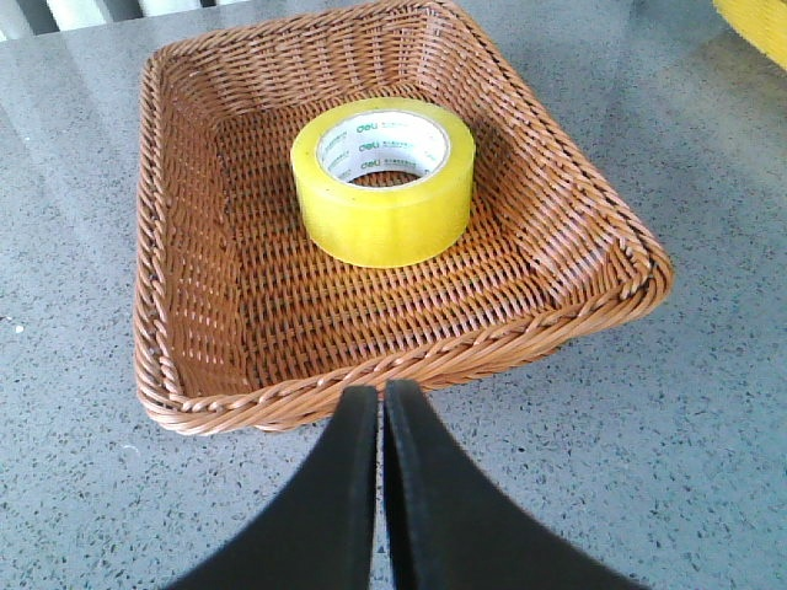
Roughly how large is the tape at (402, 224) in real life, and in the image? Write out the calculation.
Physical span: about 10.2 cm
Opposite edges: (295, 183), (471, 183)
Apparent span = 471 - 295 = 176 px
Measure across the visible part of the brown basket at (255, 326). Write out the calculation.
Physical span: about 23.9 cm
Opposite edges: (138, 260), (573, 144)
Apparent span = sqrt((573 - 138)^2 + (260 - 144)^2) = 450 px
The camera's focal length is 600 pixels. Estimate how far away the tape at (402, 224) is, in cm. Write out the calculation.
Depth = focal length * physical span / apparent span = 600 * 10.2 / 176 = 34.8 cm
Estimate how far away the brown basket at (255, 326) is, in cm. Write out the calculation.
Depth = focal length * physical span / apparent span = 600 * 23.9 / 450 = 31.9 cm
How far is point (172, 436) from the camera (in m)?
0.31
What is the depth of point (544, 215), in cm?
34.8
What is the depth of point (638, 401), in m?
0.30
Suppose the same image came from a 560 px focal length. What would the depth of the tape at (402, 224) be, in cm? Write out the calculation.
Depth = focal length * physical span / apparent span = 560 * 10.2 / 176 = 32.5 cm
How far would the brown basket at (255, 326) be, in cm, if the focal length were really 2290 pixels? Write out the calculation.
Depth = focal length * physical span / apparent span = 2290 * 23.9 / 450 = 121.6 cm
